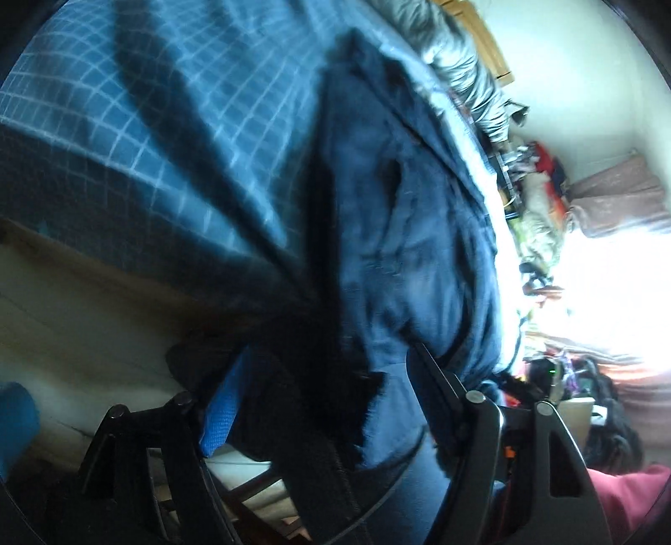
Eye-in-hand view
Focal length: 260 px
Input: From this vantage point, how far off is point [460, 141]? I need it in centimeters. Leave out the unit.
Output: 63.7
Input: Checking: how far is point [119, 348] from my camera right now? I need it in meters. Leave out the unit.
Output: 0.404
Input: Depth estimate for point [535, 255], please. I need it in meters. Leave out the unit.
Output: 1.480
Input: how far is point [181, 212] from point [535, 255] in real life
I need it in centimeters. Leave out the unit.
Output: 209.2
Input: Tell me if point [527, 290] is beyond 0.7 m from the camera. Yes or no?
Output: Yes.
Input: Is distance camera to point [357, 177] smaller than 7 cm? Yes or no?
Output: No.
